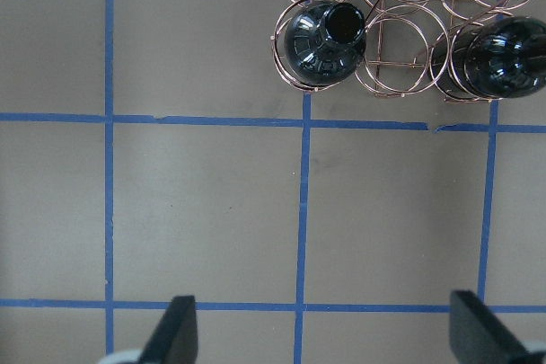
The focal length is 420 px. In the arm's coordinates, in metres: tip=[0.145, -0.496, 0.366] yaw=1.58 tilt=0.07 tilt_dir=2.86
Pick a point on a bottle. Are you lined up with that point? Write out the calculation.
Bottle: at (326, 31)
Where the gripper would land: (294, 185)
Error right in the picture: about 0.015 m
Error up in the picture: about 0.129 m
Picture right, in the arm's axes = (cos(yaw), sin(yaw)) = (cos(1.58), sin(1.58)) = (-0.009, 1.000)
Picture up, in the arm's axes = (-sin(yaw), cos(yaw)) = (-1.000, -0.009)
Move = error right * picture right + error up * picture up = 0.015 * (-0.009, 1.000) + 0.129 * (-1.000, -0.009) = (-0.129, 0.014) m
Goal = tip + move = (0.145, -0.496) + (-0.129, 0.014) = (0.016, -0.482) m
Distance to move = sqrt((-0.129)^2 + 0.014^2) = 0.130 m
Lined up (within 0.02 m)? 0.130 >= 0.02, so no
